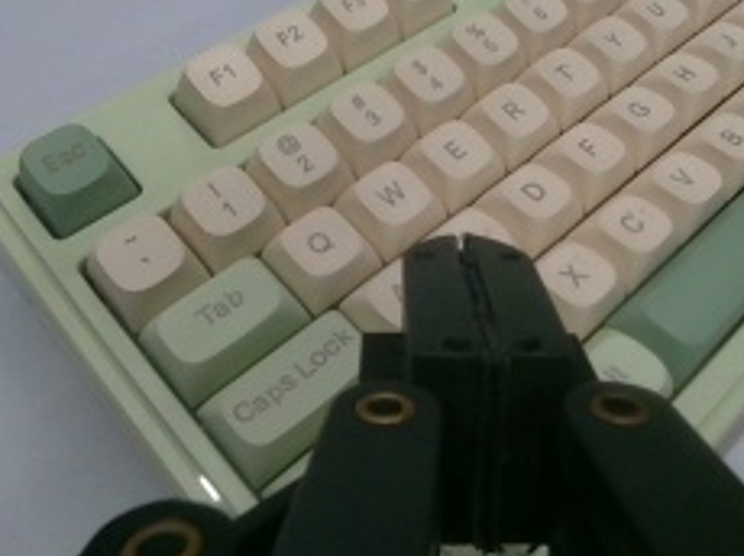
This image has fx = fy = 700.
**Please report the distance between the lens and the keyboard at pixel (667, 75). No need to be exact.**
~16 centimeters

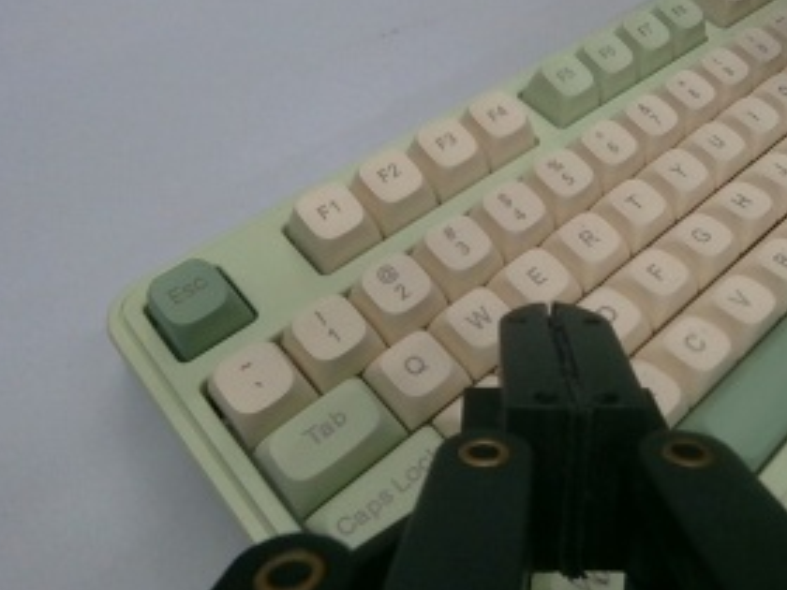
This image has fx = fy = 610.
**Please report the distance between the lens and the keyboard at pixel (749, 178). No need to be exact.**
~17 centimeters

